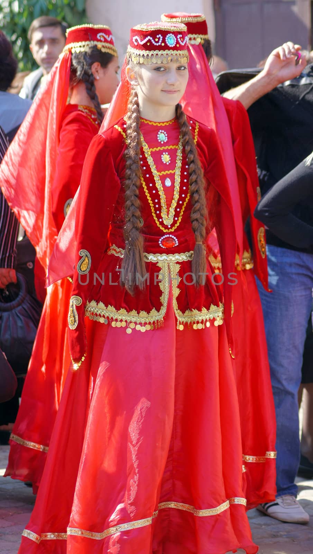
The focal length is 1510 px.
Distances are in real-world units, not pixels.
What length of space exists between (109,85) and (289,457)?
2009 millimetres

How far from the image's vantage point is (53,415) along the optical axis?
22.3 ft

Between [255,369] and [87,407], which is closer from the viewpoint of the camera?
[87,407]

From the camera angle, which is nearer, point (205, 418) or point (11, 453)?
point (205, 418)

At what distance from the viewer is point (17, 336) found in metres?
7.63

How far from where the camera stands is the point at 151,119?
5.62m

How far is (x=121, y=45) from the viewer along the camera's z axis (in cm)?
1466

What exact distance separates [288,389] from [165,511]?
1.52 m

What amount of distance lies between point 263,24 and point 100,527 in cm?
960

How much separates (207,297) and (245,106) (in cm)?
166

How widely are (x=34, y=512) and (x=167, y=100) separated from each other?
5.23ft

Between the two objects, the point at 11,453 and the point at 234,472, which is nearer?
the point at 234,472

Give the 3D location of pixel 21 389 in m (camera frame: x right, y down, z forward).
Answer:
(-0.74, 0.62, 8.30)

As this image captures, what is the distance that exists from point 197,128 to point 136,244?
0.66m

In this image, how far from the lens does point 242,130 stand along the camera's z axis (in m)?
6.87

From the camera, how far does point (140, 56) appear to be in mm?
5461

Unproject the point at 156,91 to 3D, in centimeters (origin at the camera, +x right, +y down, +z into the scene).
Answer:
(0, -67, 545)

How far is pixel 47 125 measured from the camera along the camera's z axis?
711 centimetres

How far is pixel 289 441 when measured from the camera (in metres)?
7.05

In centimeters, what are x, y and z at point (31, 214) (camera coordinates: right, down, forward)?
(-58, -29, 706)

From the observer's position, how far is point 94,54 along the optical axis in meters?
7.27
